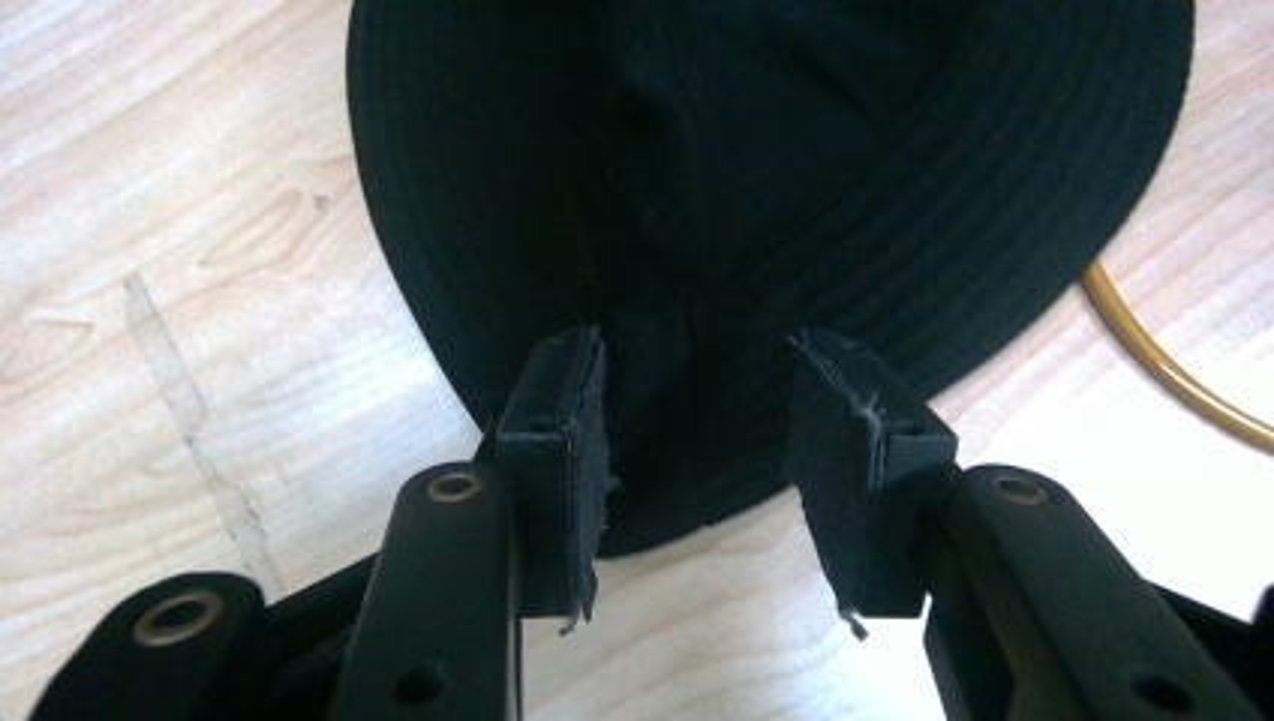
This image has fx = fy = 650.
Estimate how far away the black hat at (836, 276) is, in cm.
17.6
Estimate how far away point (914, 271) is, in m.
0.166
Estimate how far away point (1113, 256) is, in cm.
17.5
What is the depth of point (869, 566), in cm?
7.8
